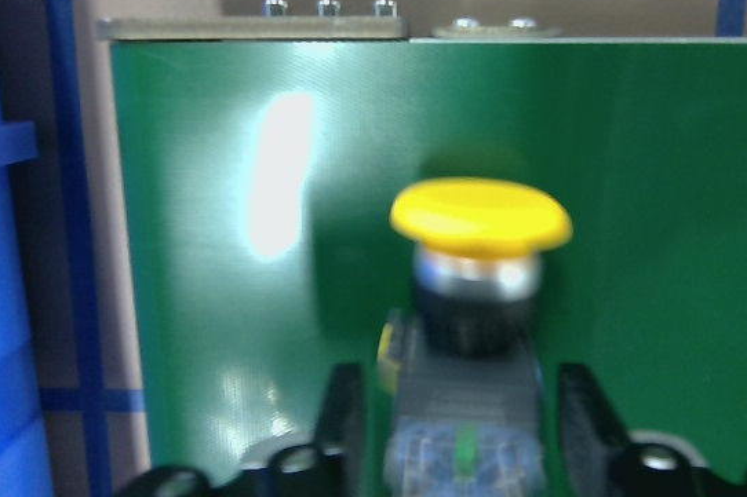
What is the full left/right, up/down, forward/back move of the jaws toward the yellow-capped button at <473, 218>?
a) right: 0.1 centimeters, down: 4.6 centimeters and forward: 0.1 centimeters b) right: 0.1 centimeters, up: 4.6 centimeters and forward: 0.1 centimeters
b)
